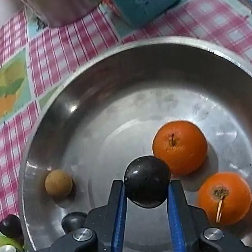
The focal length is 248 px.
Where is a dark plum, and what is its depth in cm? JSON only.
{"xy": [147, 182], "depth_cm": 11.3}
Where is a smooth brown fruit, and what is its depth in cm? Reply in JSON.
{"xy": [59, 184], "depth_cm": 20.3}
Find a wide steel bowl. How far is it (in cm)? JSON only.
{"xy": [113, 113], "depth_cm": 23.0}
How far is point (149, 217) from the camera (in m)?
0.185
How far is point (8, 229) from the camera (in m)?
0.208
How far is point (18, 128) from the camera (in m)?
0.276
